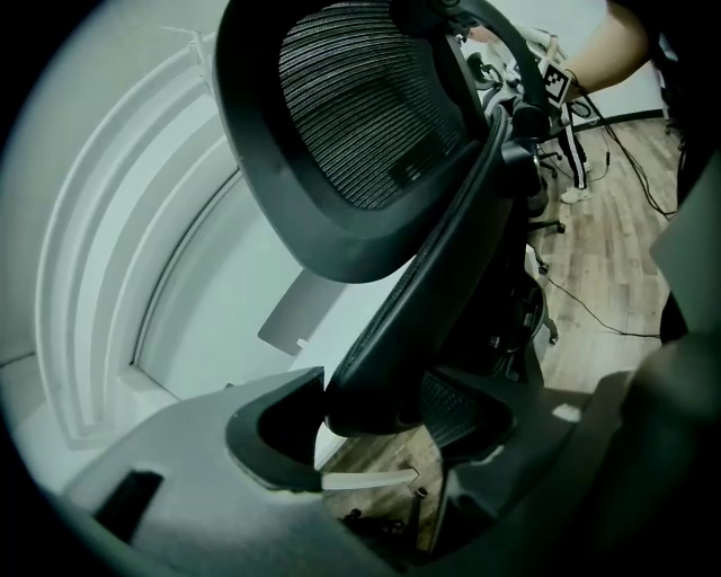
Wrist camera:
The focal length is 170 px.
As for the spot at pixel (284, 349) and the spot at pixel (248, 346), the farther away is the spot at pixel (248, 346).
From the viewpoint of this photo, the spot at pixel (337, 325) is 742 mm away.
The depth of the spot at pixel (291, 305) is 804 mm.
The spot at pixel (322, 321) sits 875 mm from the camera.
